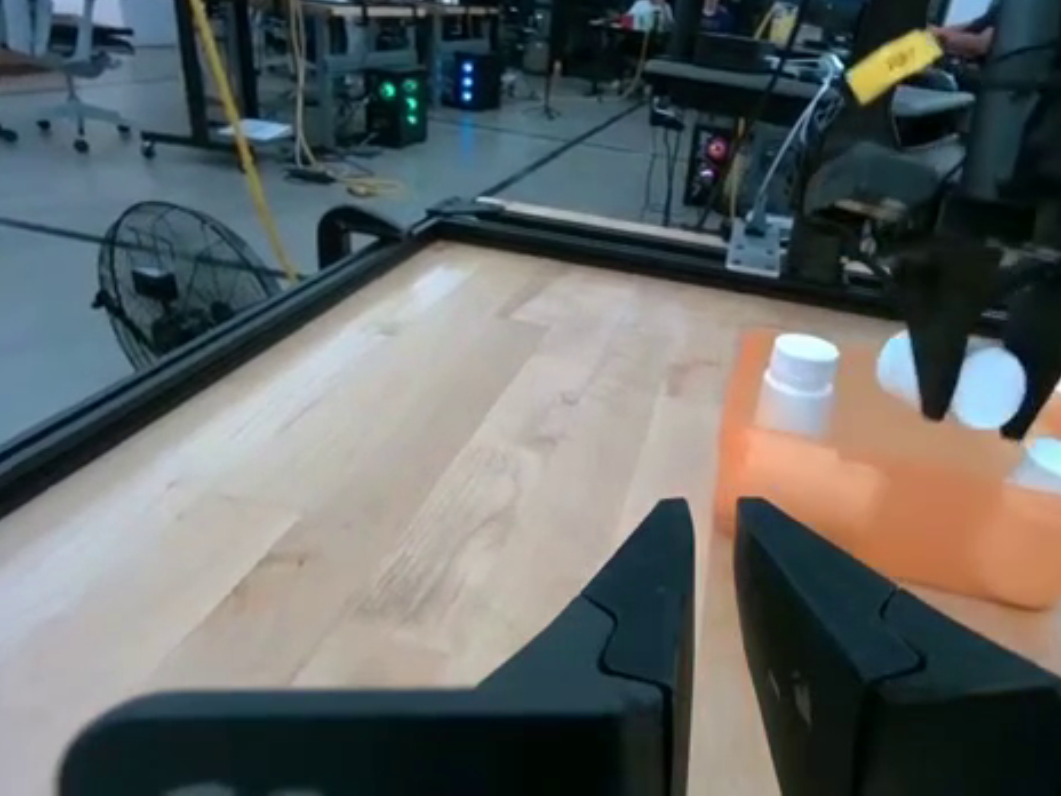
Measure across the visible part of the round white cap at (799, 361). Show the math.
Real span ≈ 3.1 cm
Endpoints: (771, 354), (835, 370)
Apparent span = √((835 − 771)² + (370 − 354)²) = 66 px
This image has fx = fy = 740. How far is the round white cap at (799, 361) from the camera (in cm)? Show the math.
Depth = focal length × real span / apparent span = 740 × 3.1 / 66 = 34.8 cm
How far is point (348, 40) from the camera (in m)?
4.07
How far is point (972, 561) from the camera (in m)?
0.34
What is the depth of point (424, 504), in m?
0.36
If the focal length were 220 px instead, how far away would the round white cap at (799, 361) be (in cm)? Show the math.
Depth = focal length × real span / apparent span = 220 × 3.1 / 66 = 10.3 cm
